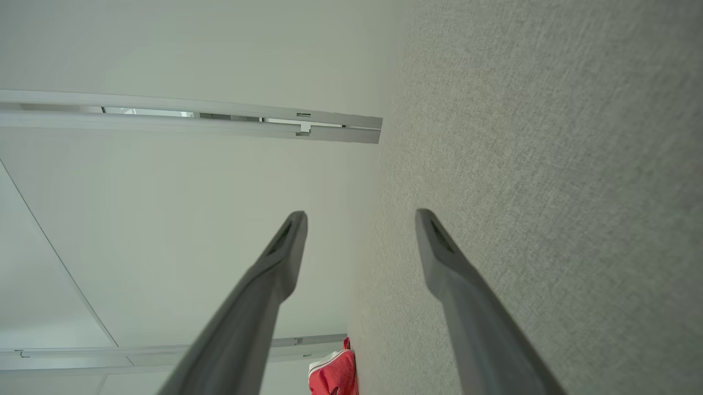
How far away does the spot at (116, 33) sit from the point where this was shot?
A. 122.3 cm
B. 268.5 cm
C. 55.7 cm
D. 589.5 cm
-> C.
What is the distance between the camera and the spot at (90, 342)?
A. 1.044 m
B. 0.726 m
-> A.
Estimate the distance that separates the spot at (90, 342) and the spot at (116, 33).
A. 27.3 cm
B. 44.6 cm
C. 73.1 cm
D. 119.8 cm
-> D.
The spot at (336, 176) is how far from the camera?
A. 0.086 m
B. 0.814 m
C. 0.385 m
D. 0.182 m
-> B.
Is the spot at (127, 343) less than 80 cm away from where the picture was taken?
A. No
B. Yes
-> A.
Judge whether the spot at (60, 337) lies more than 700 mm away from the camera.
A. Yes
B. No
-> A.
